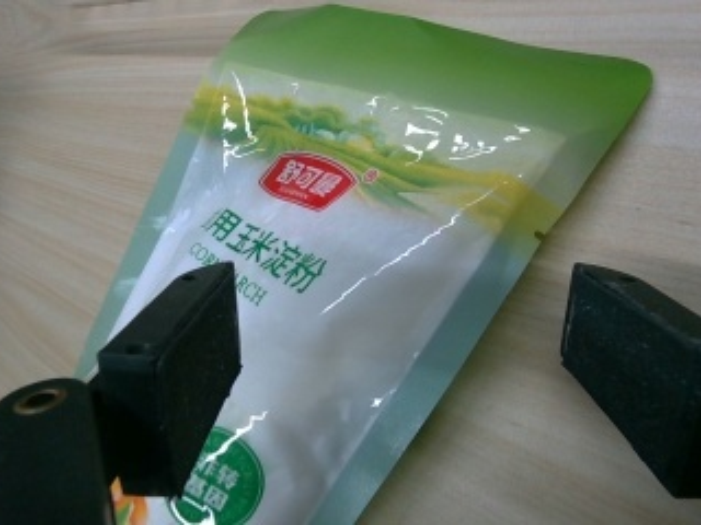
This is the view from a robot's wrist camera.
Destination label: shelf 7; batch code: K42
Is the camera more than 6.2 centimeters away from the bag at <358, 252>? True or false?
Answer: true
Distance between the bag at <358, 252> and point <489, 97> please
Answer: around 5.8 centimeters
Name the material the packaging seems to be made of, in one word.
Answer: Plastic
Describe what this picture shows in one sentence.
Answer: A green and white bag of corn starch with a red logo lies on a pale wooden surface between two black gripper fingers.
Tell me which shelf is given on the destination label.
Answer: The destination label gives shelf 7.
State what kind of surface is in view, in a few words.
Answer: A light wood-grain surface
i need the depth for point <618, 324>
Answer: around 7.7 centimeters
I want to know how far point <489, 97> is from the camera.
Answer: around 13.4 centimeters
